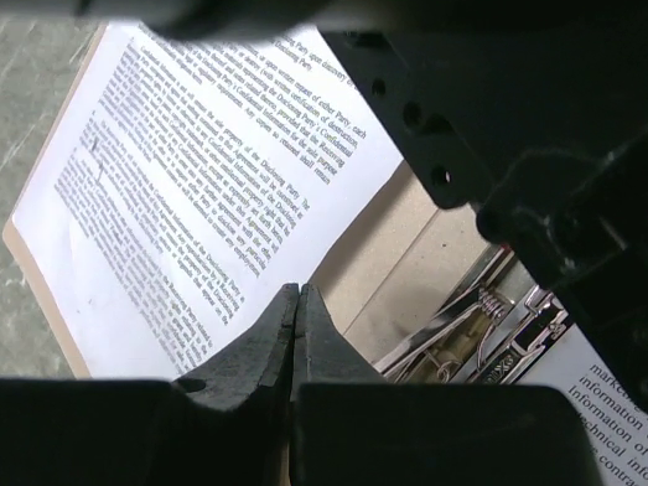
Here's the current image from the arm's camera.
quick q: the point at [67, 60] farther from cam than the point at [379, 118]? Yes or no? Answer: Yes
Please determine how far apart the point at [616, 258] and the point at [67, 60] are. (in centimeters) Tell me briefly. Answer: Close to 33.1 cm.
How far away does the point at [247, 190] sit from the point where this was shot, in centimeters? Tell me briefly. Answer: 20.7 cm, roughly.
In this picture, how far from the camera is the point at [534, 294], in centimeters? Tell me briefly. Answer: About 14.1 cm.
